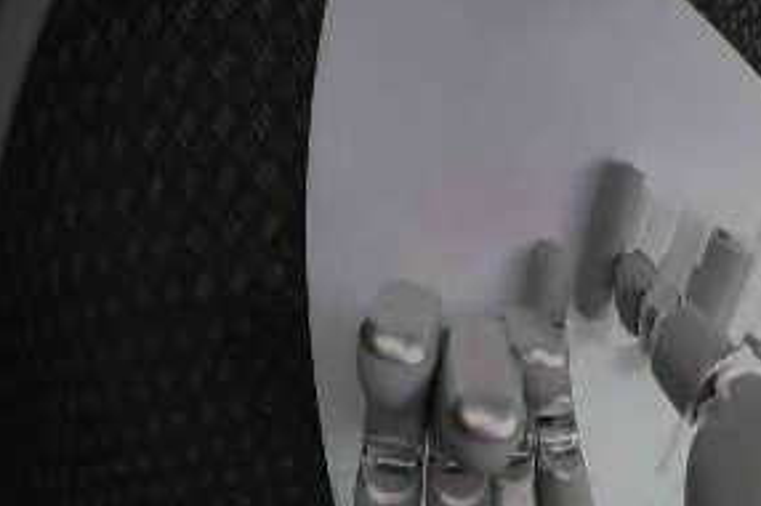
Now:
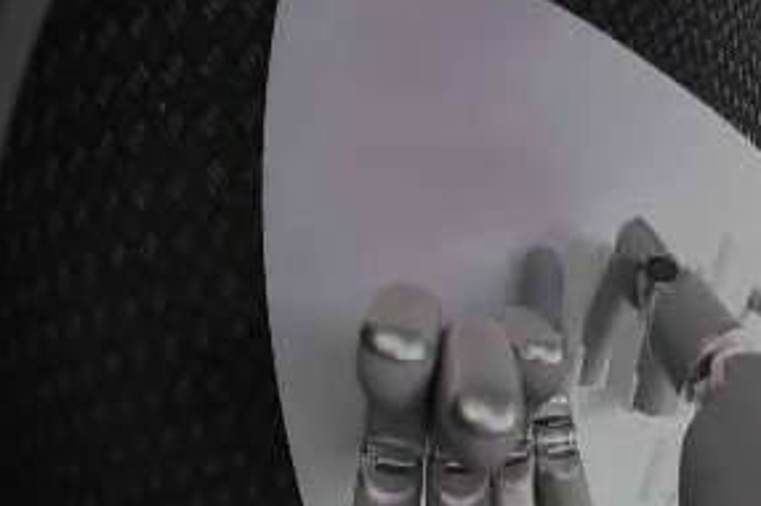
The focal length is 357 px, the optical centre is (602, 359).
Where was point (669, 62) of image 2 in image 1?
[726, 26]
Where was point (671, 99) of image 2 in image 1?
[726, 65]
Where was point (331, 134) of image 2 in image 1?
[388, 37]
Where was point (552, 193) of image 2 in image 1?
[605, 135]
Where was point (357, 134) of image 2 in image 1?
[416, 41]
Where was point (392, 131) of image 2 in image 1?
[452, 44]
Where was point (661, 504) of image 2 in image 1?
[677, 482]
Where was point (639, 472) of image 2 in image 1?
[661, 445]
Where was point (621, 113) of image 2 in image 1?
[678, 68]
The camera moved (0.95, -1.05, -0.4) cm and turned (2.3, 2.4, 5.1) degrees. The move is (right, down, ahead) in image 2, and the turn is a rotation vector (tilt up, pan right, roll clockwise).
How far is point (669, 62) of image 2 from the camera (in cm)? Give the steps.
Same point in image 1: (726, 26)
Lens distortion: too large to triangulate
Depth by eye ≈ 14.2 cm
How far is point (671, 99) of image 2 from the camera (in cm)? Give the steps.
Same point in image 1: (726, 65)
Lens distortion: too large to triangulate
Depth by eye ≈ 15.1 cm
